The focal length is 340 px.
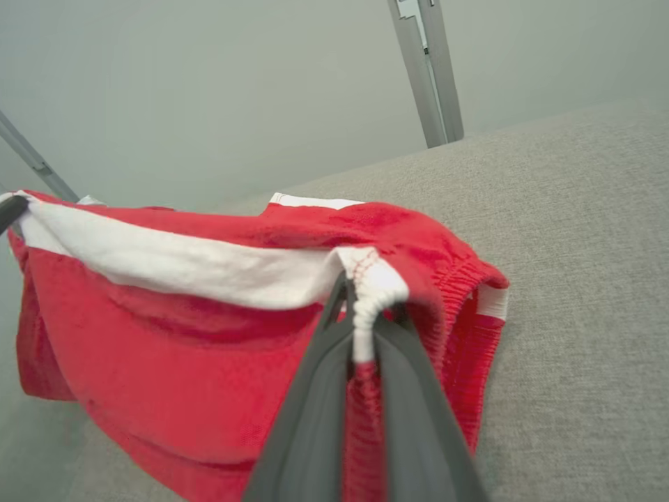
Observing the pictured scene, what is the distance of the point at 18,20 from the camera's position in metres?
0.692

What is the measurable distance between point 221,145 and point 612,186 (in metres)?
0.731

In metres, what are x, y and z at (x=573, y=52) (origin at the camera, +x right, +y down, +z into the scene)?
(0.378, -0.314, 0.511)

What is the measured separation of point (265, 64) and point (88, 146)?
1.769ft

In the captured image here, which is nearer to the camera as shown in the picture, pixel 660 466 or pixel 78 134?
pixel 660 466

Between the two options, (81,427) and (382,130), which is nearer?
(81,427)

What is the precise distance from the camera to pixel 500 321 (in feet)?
0.531

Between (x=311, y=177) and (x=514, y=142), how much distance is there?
51.0 cm

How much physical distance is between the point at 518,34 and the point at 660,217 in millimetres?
481

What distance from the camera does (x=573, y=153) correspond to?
25.7 cm

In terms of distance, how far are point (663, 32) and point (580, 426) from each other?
0.653m

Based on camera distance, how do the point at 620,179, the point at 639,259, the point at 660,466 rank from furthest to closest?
the point at 620,179
the point at 639,259
the point at 660,466

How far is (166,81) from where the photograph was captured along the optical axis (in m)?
0.706

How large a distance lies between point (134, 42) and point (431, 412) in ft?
2.792

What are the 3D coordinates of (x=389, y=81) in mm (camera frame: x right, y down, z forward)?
(99, -302, 606)

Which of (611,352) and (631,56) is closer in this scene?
(611,352)

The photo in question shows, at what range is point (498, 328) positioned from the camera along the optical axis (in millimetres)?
160

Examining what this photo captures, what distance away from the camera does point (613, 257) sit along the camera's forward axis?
0.565ft

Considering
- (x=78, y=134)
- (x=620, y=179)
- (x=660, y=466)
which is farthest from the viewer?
(x=78, y=134)

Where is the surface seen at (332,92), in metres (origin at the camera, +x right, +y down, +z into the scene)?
(-0.003, -0.297, 0.642)

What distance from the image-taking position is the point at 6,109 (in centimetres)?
84.3

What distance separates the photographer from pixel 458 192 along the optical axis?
10.73 inches

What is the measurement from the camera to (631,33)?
1.559 feet
